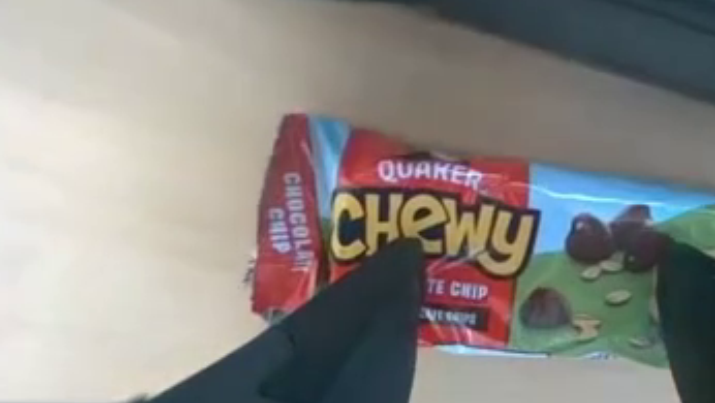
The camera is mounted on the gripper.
Prompt: In terms of distance from the camera, does the spot at pixel column 358, row 329 exceed the spot at pixel column 29, row 294? Answer yes or no.
Response: No.

Prompt: I'd like the distance from the camera to the spot at pixel column 207, row 9. Reply in plain English.
Response: Seen from the camera, the spot at pixel column 207, row 9 lies at a depth of 4.3 inches.

Prompt: Is the spot at pixel column 420, row 114 at less than 2 inches from the camera? Answer yes or no.
Response: No.

Prompt: Give me the range from the camera to the spot at pixel column 195, row 91. Reply in plain English.
Response: The distance between the lens and the spot at pixel column 195, row 91 is 4.4 inches.

Prompt: depth of the spot at pixel column 670, row 302
Reply in plain English.
Response: The spot at pixel column 670, row 302 has a depth from the camera of 3.7 inches.

